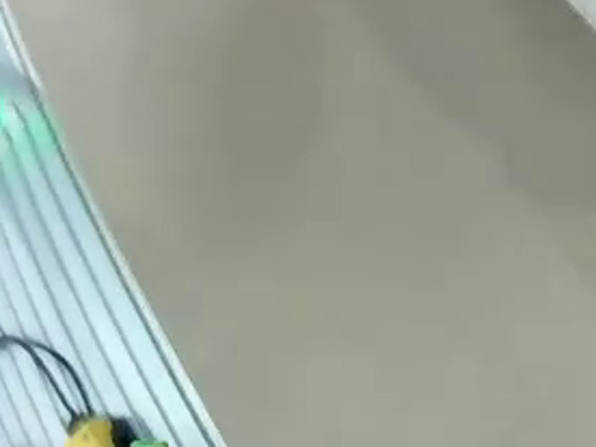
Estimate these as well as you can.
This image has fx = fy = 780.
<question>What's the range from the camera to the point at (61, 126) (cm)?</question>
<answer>About 57.4 cm.</answer>
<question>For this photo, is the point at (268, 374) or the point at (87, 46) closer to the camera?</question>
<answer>The point at (268, 374).</answer>
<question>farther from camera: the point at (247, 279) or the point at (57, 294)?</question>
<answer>The point at (57, 294).</answer>
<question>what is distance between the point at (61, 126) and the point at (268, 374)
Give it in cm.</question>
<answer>About 25.9 cm.</answer>
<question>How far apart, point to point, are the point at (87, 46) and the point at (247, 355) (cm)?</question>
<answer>About 27.0 cm.</answer>
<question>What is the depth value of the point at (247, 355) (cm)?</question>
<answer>About 46.4 cm.</answer>
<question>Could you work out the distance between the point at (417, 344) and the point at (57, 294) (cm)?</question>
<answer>About 47.0 cm.</answer>
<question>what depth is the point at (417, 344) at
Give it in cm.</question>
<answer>About 40.8 cm.</answer>
